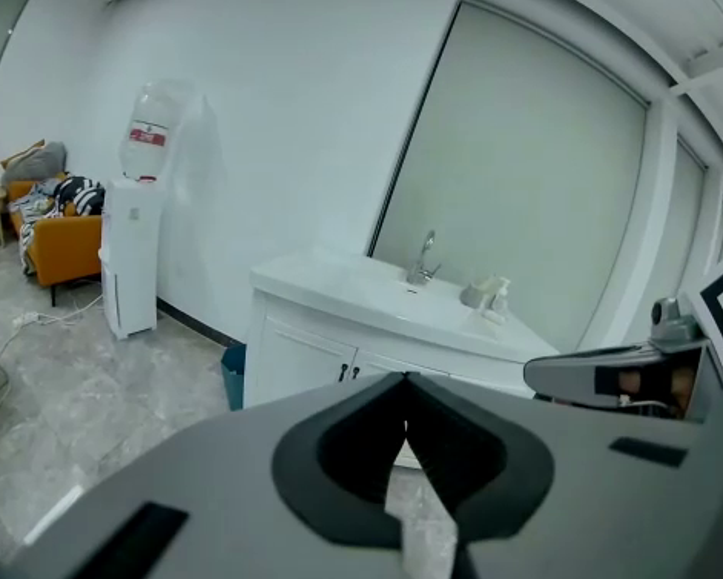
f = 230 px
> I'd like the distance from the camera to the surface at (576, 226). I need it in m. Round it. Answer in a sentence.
I'd estimate 0.98 m.
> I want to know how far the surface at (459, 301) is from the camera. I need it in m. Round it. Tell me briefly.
1.01 m from the camera.
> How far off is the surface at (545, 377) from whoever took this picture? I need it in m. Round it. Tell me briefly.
About 0.13 m from the camera.
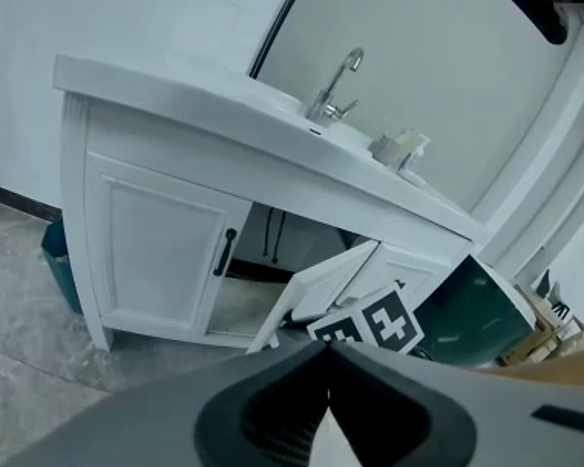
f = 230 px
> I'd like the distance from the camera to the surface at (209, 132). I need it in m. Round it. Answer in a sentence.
I'd estimate 0.31 m.
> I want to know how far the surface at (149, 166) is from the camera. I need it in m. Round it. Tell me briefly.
0.33 m from the camera.
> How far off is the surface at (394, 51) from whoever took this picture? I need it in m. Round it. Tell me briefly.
About 0.74 m from the camera.
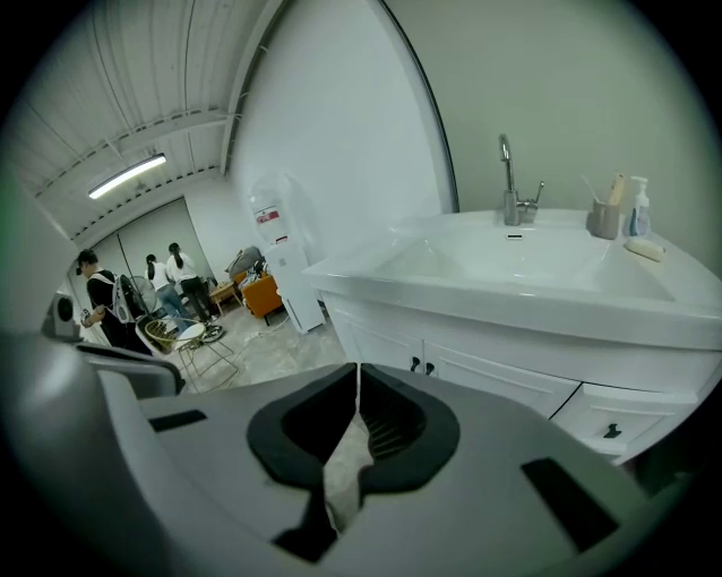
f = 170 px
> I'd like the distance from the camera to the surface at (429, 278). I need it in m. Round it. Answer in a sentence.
I'd estimate 0.24 m.
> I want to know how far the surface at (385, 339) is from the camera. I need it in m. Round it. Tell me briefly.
0.42 m from the camera.
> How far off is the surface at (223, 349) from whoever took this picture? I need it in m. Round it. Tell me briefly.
About 1.63 m from the camera.
